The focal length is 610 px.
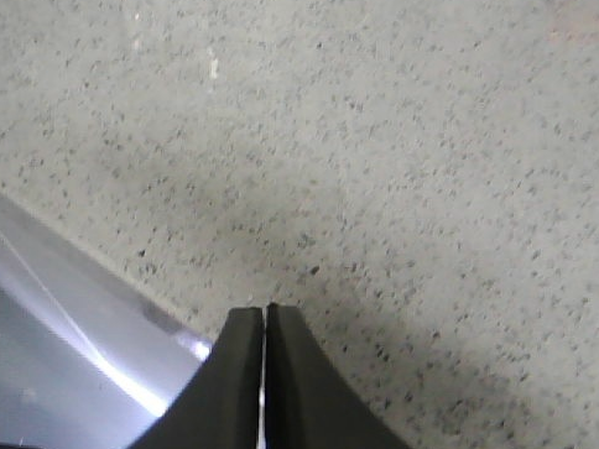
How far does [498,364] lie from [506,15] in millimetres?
172

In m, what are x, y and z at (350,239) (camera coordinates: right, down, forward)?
(0.019, 0.006, 0.232)

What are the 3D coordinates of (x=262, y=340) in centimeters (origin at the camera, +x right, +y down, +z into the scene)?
(-0.6, 1.9, 9.9)

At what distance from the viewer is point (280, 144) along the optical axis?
0.25m

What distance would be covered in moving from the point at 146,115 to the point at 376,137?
0.323ft

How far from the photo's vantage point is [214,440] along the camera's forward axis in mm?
71

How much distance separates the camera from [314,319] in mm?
215

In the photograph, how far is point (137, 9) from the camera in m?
0.29

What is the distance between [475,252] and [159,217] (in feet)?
0.39

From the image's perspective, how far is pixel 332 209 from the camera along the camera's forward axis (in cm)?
23.8

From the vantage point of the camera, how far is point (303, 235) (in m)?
0.23

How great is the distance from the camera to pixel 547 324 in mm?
218

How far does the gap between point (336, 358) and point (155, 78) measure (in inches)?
5.80

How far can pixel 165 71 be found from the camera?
27.1 centimetres

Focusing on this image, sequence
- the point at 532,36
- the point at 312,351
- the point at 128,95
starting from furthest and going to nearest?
the point at 532,36, the point at 128,95, the point at 312,351

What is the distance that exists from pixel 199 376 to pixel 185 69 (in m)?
0.21

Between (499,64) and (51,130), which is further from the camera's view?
(499,64)

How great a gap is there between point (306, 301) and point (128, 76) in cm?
13.3

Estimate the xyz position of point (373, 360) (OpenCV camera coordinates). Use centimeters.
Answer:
(2.5, 4.6, 20.9)

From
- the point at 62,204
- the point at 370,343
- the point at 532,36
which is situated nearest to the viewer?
the point at 370,343

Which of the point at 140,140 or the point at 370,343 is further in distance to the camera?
the point at 140,140

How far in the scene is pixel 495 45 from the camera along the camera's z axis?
286mm

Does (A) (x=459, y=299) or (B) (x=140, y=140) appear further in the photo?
(B) (x=140, y=140)
